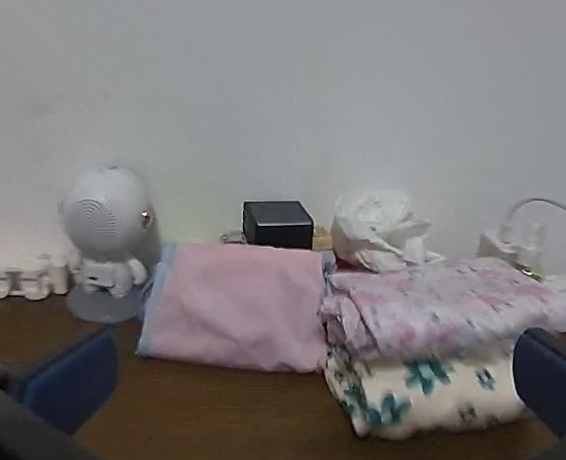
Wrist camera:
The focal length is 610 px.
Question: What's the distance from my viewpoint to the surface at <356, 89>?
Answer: It's 55.0 cm away.

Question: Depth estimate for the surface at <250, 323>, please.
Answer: 46.8 cm from the camera.

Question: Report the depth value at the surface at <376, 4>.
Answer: Close to 51.9 cm.

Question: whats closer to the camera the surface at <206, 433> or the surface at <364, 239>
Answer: The surface at <206, 433>, by the look of it.

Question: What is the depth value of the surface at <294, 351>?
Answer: Depth: 46.1 cm.

